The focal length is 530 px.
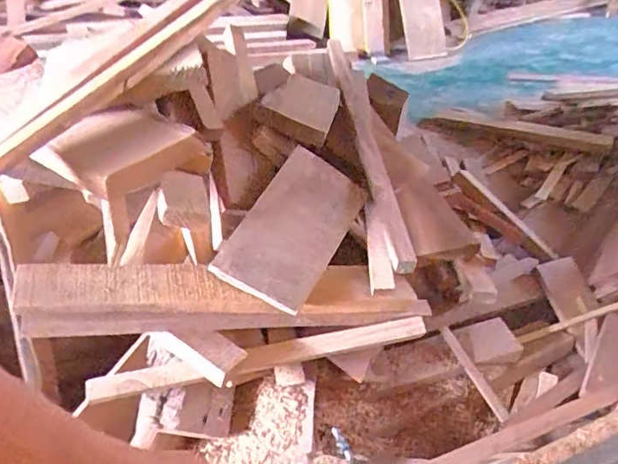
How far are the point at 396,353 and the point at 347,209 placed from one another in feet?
1.36

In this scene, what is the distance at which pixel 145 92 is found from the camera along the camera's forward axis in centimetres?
121.2

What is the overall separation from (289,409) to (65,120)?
0.74 metres

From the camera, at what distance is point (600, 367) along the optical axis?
1448 millimetres

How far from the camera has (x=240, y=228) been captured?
117.9 cm

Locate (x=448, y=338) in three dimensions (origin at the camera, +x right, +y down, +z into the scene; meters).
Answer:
(0.378, 0.291, 1.446)

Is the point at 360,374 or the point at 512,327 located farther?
the point at 512,327

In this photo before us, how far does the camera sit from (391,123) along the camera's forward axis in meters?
2.04

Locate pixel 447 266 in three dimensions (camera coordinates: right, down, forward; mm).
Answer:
(386, 95, 1484)

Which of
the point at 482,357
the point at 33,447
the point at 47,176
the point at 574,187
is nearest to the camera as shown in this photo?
the point at 33,447

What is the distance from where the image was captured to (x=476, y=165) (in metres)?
2.37

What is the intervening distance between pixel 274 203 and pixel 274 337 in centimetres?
31.0

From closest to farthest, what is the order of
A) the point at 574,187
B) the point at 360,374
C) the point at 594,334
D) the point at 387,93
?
1. the point at 360,374
2. the point at 594,334
3. the point at 387,93
4. the point at 574,187

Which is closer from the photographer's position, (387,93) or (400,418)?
(400,418)

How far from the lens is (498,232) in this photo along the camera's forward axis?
1834 millimetres

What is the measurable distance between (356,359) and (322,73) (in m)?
0.90

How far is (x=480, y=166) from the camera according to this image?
92.76 inches

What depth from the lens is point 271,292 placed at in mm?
1134

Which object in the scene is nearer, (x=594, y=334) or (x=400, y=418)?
(x=400, y=418)

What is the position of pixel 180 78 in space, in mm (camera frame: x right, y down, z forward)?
(-277, -330, 1122)

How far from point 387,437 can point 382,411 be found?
0.203 ft

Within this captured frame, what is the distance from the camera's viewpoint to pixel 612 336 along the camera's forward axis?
5.281 ft

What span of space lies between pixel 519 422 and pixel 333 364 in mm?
470
